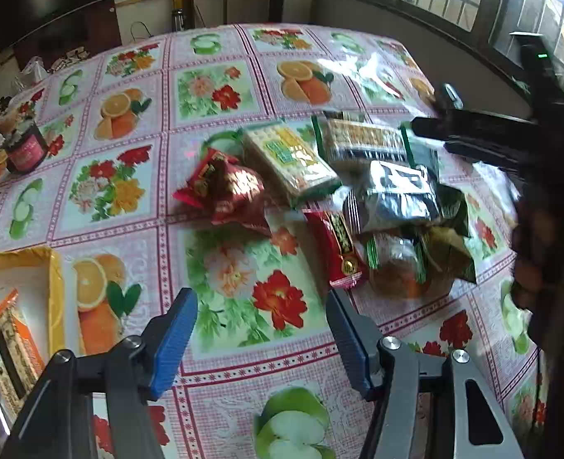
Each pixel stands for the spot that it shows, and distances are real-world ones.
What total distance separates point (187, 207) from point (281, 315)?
0.364 feet

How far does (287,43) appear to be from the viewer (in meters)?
0.320

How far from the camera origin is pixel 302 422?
12.2 centimetres

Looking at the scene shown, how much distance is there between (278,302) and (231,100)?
0.767ft

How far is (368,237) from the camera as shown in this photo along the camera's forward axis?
0.193 metres

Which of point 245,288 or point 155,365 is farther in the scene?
point 245,288

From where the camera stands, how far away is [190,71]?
0.276 m

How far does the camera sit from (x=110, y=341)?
0.131 meters

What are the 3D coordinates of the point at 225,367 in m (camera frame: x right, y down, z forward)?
(-0.033, 0.084, 0.137)

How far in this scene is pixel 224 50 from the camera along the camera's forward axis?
0.295 metres

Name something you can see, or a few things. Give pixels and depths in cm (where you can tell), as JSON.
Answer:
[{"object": "yellow-green cracker pack", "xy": [290, 161], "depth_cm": 20.7}, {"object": "red bar", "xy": [340, 248], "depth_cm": 17.4}, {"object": "silver-black bag", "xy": [400, 194], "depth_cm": 20.2}, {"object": "tan cracker pack", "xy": [365, 138], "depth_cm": 22.8}, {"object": "orange packet", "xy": [11, 349]}, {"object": "dark red jar", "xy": [25, 148]}]

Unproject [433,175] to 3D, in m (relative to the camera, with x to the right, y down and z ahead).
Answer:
(0.170, -0.059, 0.245)

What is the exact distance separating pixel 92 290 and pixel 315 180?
19.4cm

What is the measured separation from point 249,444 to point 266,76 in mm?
369

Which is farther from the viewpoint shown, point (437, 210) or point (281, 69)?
point (281, 69)

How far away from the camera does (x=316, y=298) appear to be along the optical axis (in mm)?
169

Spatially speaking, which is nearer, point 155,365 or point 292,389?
point 155,365

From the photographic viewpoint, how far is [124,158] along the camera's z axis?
219mm
